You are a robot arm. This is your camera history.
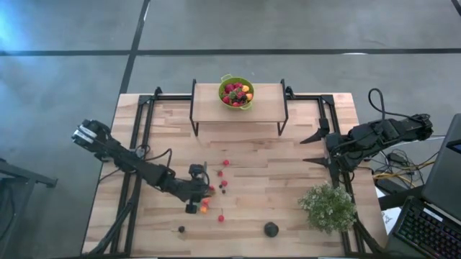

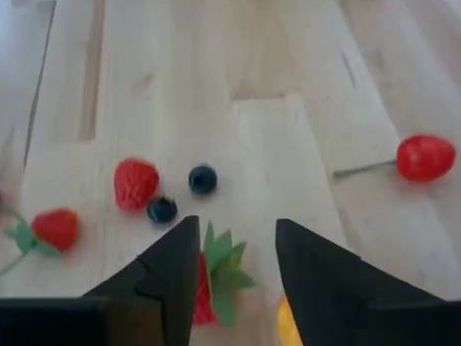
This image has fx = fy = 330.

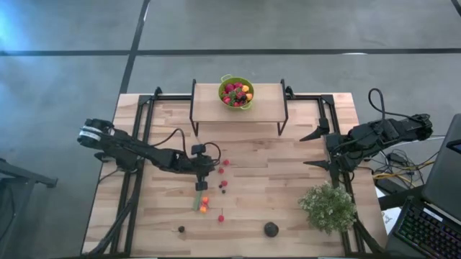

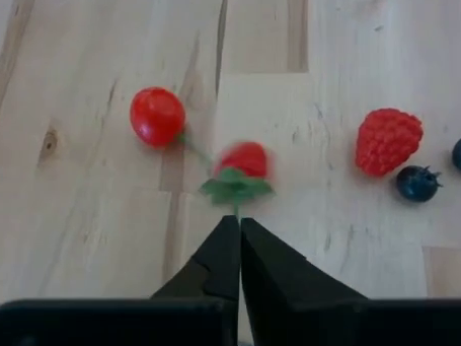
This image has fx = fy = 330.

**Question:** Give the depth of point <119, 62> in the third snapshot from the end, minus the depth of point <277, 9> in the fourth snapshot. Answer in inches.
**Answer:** 2 inches.

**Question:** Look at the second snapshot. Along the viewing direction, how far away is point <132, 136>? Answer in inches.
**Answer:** Approximately 8 inches.

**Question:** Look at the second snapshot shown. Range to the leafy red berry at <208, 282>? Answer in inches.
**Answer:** Approximately 6 inches.

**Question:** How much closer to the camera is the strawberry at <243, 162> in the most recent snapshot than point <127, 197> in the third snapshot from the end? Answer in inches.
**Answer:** 1 inch.

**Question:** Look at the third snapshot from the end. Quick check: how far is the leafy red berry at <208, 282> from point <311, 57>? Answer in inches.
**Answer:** Approximately 6 inches.

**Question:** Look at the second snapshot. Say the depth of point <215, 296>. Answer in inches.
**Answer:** Approximately 6 inches.

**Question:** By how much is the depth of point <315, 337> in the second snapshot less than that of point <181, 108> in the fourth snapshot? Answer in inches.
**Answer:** 3 inches.

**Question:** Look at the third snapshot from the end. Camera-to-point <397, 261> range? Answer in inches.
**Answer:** Approximately 6 inches.

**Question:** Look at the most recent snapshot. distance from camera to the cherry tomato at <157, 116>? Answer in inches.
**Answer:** Approximately 5 inches.

